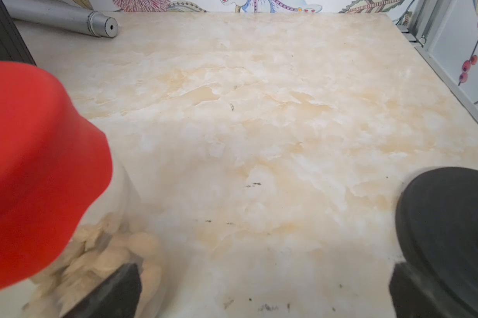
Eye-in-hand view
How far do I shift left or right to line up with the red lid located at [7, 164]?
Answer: left by 6.1 centimeters
